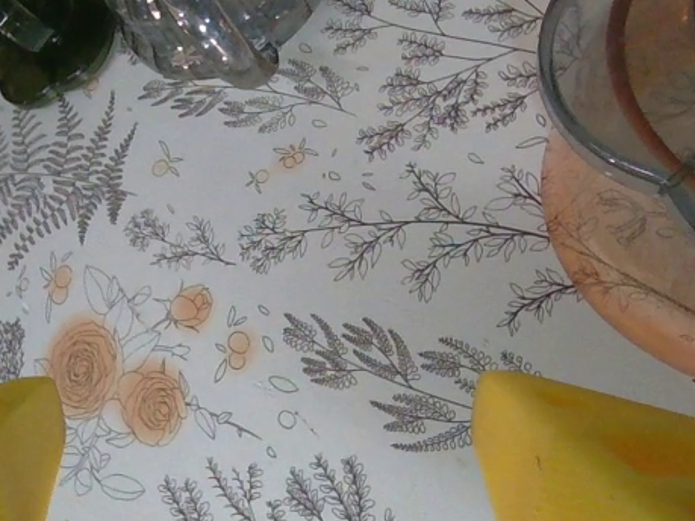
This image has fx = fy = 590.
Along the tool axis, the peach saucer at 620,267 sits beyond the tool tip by 6.8 centimetres.
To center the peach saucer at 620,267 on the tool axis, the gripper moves 10.0 centimetres right and 2.1 centimetres down.
